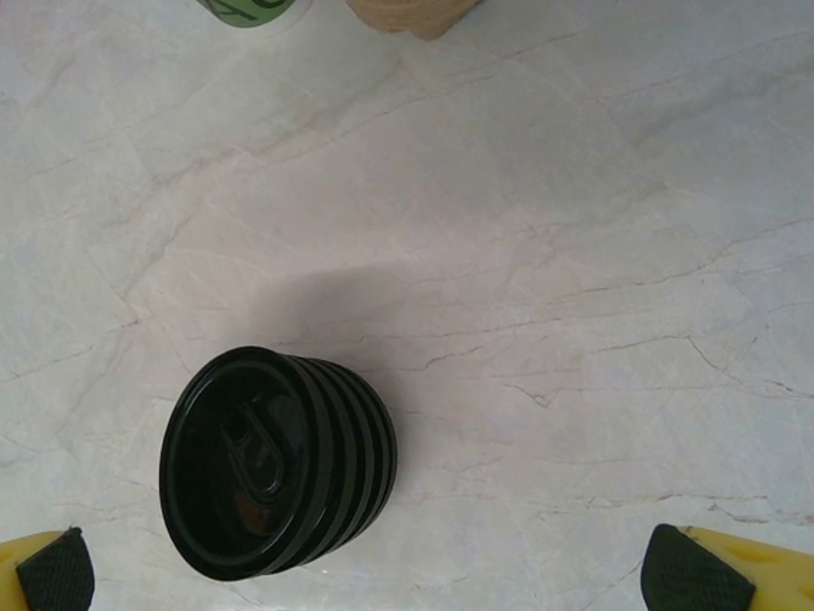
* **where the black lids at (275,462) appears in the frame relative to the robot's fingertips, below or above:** Above
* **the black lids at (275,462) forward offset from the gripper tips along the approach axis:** 11.8 cm
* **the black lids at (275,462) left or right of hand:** Left
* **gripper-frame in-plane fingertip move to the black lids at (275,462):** 3.5 cm to the left / 7.2 cm down
